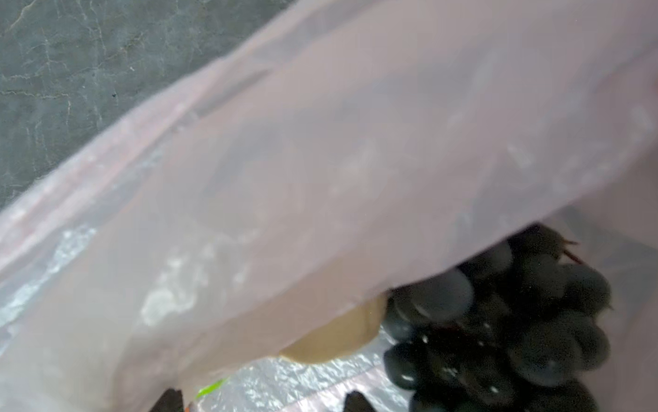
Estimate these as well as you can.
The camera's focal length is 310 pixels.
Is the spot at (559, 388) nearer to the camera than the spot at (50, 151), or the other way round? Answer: the spot at (559, 388)
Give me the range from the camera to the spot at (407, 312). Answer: 4.7 inches
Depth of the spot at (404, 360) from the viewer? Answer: 5.6 inches
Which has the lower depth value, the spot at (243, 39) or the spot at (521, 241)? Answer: the spot at (521, 241)
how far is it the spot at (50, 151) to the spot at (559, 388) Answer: 11.4 inches
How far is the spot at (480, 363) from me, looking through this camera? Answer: 4.7 inches
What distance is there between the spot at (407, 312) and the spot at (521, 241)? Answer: 1.9 inches
